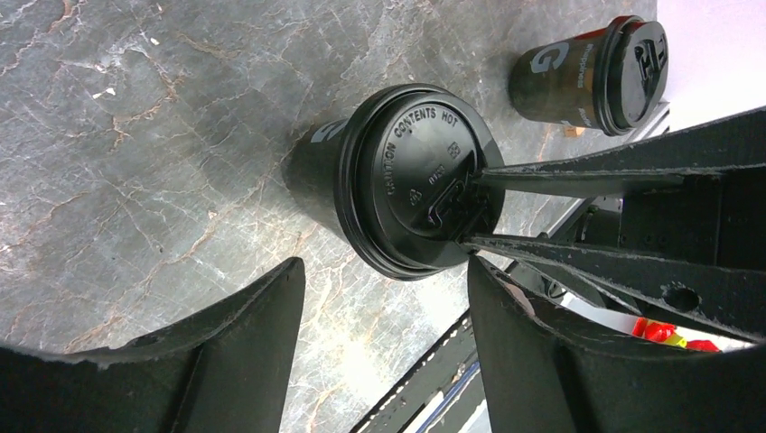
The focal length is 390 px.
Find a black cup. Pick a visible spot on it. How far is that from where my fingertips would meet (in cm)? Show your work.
Where the fingertips would meet: at (383, 266), depth ≈ 14.9 cm
Black cup: at (589, 80), depth ≈ 28.6 cm
Forward = object depth - fingertip depth = 28.6 - 14.9 = 13.7 cm
Right of the fingertips ≈ 15.0 cm
Down from the fingertips ≈ -12.0 cm
Distance = √(forward² + right² + down²) = √(13.7² + 15.0² + (-12.0)²) = 23.6 cm
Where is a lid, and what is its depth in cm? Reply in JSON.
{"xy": [637, 80], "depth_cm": 29.7}
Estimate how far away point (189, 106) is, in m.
0.200
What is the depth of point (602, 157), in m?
0.146
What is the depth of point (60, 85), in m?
0.167
